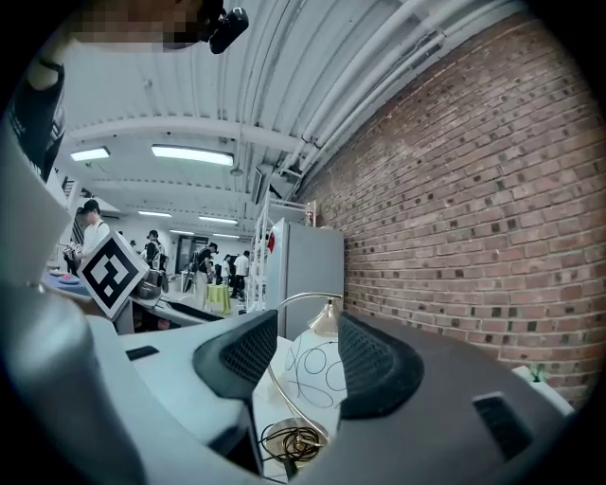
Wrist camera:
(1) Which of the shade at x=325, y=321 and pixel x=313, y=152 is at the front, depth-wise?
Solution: the shade at x=325, y=321
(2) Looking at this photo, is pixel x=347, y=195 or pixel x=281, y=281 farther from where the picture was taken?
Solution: pixel x=347, y=195
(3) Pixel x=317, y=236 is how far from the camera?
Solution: 1.09 m
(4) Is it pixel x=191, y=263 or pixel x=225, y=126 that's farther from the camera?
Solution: pixel x=191, y=263
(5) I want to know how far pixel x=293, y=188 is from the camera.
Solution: 2.35 m
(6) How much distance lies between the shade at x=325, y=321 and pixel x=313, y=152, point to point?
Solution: 1.76 m
